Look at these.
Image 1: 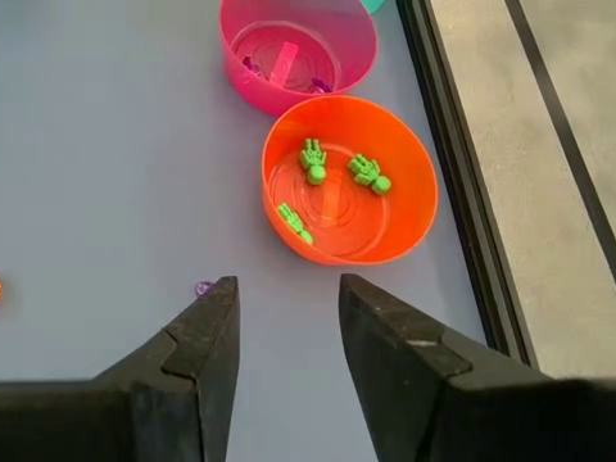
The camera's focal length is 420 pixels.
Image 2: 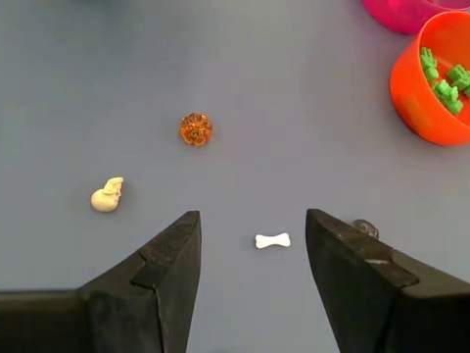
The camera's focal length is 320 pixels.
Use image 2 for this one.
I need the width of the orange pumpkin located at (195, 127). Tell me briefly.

About 2.3 centimeters across.

